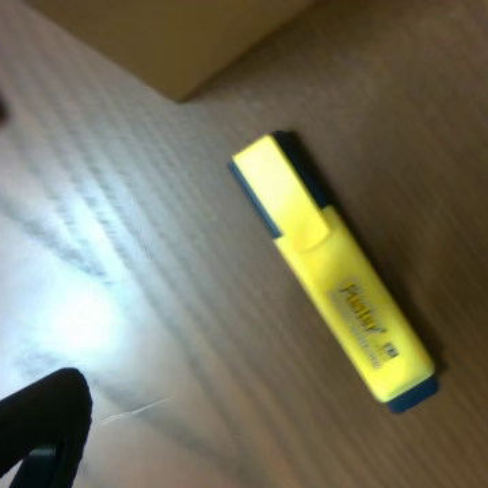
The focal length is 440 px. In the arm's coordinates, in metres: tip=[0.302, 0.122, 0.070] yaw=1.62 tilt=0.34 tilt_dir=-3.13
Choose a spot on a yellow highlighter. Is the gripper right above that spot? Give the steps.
Yellow highlighter: at (315, 243)
Spot straight below the gripper: (299, 310)
Gap right in the picture ≈ 0.006 m
Gap up in the picture ≈ 0.029 m
Picture right, in the arm's axes = (cos(yaw), sin(yaw)) = (cos(1.62), sin(1.62)) = (-0.049, 0.999)
Picture up, in the arm's axes = (-sin(yaw), cos(yaw)) = (-0.999, -0.049)
Move = gap right · picture right + gap up · picture up = 0.006 · (-0.049, 0.999) + 0.029 · (-0.999, -0.049) = (-0.029, 0.005) m
Target = tip + move = (0.302, 0.122) + (-0.029, 0.005) = (0.273, 0.127) m
Distance to move = √((-0.029)² + 0.005²) = 0.029 m
Lined up (within 0.02 m)? 0.029 ≥ 0.02, so no
